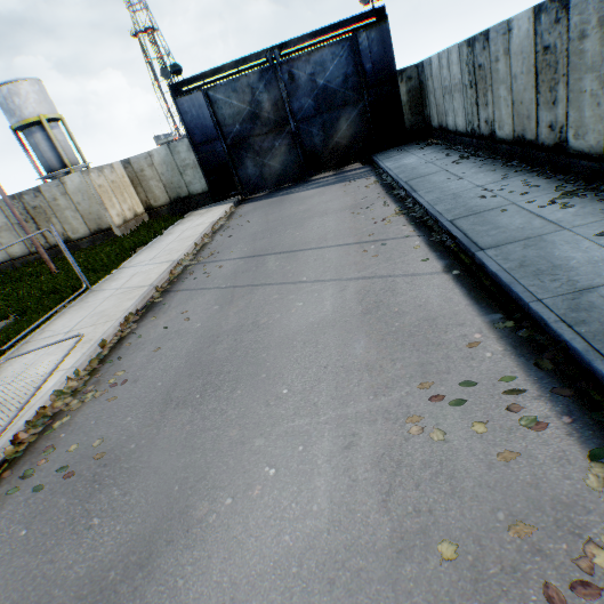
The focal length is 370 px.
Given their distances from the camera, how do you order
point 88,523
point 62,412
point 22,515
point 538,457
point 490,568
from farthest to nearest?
1. point 62,412
2. point 22,515
3. point 88,523
4. point 538,457
5. point 490,568

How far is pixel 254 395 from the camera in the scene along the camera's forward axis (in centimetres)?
497

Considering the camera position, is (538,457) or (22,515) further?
(22,515)

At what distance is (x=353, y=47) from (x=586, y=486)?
19986 millimetres

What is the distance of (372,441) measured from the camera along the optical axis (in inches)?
147

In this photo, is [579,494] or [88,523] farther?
[88,523]

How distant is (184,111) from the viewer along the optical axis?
1892cm

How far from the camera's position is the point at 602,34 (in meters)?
6.09

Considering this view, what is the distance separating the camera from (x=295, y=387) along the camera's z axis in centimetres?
485

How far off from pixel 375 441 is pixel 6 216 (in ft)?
73.3

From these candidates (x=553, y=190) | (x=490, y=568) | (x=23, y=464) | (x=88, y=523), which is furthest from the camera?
(x=553, y=190)

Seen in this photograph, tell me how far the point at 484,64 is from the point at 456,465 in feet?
39.0

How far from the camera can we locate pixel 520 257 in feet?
18.3

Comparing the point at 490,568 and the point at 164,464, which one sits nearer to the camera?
the point at 490,568

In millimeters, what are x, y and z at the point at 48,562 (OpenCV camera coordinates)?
(-2494, 2562, 3686)

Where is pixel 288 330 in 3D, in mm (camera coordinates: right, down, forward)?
(-226, 479, 6212)

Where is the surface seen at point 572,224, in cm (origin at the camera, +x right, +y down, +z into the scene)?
(453, -130, 600)

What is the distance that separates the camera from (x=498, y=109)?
34.2ft

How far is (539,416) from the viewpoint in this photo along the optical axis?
3.39 metres

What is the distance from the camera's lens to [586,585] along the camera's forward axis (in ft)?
7.51

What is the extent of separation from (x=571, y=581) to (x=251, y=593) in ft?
7.31

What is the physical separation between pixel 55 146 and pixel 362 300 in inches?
1564

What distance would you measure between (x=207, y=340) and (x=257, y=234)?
6.53 metres
